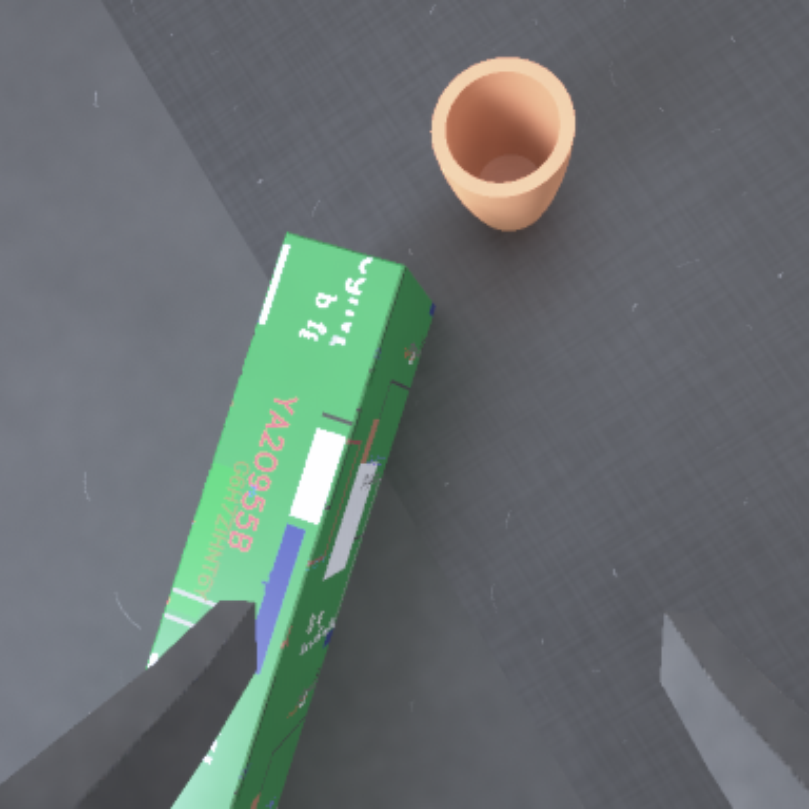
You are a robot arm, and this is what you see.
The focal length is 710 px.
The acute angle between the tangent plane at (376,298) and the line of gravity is 90°.
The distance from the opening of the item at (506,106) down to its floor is 2 in.
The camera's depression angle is 78°.
